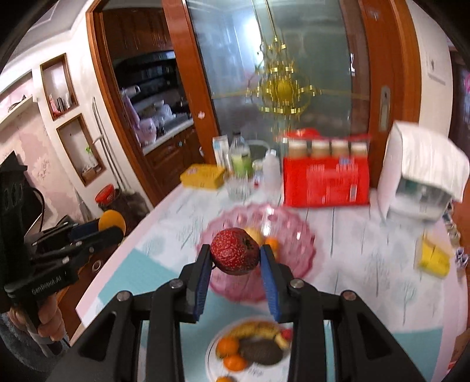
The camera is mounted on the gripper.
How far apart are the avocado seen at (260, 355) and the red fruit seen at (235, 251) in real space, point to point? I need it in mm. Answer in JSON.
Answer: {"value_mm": 263}
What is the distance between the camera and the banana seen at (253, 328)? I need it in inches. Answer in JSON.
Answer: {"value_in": 11.0}
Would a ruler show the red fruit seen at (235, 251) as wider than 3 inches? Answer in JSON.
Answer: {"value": false}
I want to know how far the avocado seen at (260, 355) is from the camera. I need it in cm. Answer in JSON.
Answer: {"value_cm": 22.2}
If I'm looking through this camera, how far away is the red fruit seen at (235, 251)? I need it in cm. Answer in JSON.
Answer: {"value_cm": 10.4}
